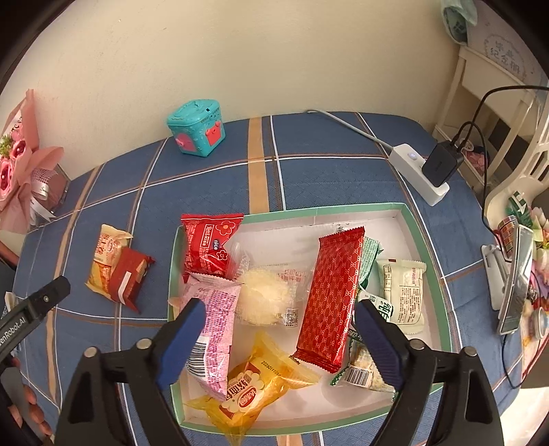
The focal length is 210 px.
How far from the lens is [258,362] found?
157mm

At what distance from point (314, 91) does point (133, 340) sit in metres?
0.534

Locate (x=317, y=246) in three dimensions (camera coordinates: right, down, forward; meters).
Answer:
(0.047, 0.005, 0.248)

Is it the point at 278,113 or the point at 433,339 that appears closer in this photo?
the point at 433,339

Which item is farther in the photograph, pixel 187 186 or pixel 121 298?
pixel 187 186

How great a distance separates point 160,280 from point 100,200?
272mm

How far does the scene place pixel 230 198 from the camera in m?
0.287

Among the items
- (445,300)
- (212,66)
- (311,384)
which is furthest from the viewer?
(212,66)

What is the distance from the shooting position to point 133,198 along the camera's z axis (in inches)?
12.01

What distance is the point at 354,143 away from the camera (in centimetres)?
33.8

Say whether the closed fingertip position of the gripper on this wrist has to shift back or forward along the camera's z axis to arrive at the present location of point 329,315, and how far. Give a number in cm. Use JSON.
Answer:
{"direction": "forward", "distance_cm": 3.1}

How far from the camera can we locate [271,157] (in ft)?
1.043

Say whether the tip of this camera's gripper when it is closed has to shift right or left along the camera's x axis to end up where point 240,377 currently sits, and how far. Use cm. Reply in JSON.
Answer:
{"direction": "left", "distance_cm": 3.4}

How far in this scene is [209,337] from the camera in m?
0.144

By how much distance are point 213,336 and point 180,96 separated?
0.432m

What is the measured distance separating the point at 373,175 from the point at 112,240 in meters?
0.402

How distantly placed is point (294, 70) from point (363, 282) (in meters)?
0.396

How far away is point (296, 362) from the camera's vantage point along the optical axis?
0.568ft

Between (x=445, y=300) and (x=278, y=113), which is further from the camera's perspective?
(x=278, y=113)

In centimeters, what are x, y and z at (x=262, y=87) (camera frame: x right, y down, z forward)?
(-3.1, -30.8, 33.8)

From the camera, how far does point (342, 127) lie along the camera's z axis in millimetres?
363

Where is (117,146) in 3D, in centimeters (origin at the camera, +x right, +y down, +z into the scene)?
(-39.4, -23.4, 36.6)

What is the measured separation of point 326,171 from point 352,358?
0.256 m

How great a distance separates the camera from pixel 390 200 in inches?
10.93

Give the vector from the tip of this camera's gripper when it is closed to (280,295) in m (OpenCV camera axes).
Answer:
(0.001, 0.012, 0.059)

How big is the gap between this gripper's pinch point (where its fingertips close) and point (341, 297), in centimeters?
5.6

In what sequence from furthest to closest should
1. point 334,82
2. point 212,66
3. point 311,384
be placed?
point 334,82 > point 212,66 > point 311,384
